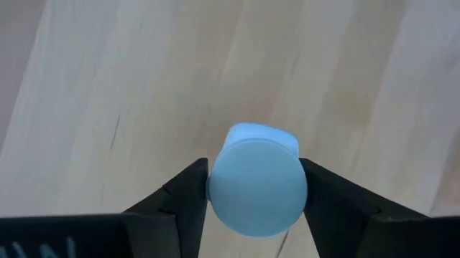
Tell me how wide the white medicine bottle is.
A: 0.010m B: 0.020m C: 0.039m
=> C
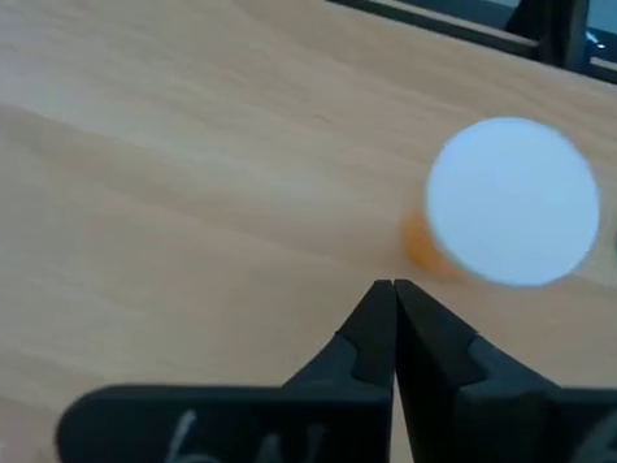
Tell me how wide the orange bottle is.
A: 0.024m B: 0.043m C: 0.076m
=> B
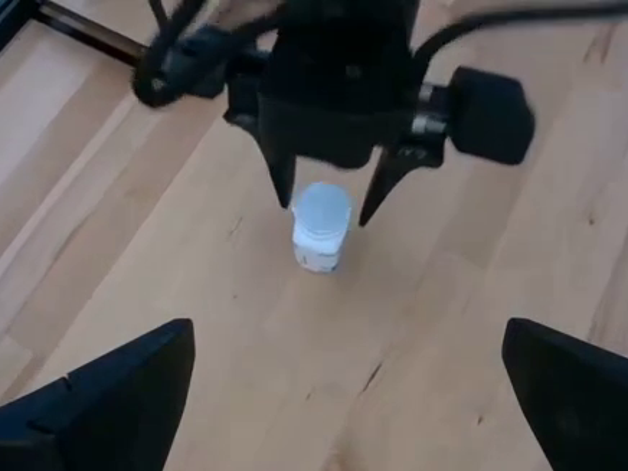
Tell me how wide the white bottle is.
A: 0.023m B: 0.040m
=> B
